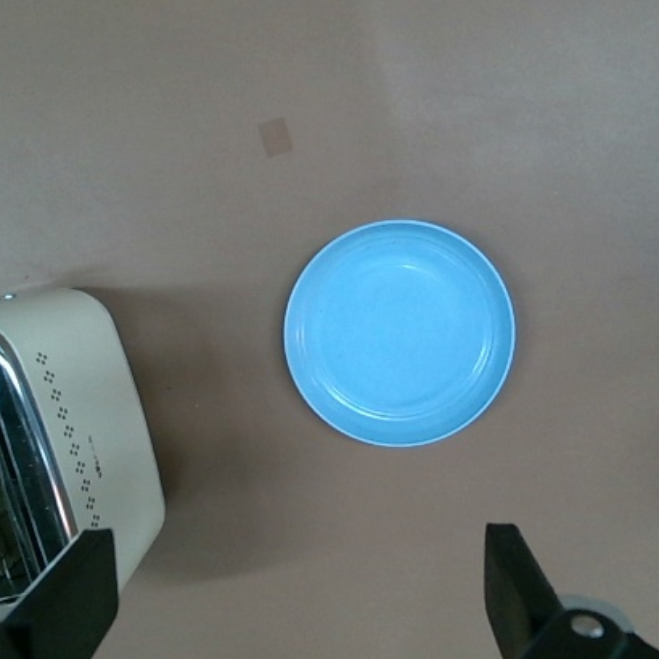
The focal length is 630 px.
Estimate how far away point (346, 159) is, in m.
0.54
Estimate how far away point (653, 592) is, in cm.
58.6
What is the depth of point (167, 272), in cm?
55.3
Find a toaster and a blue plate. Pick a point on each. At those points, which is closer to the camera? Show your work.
Toaster: at (8, 394), depth ≈ 38.2 cm
Blue plate: at (397, 314), depth ≈ 54.7 cm
Comparison: 38.2 < 54.7
Closer to the camera: toaster
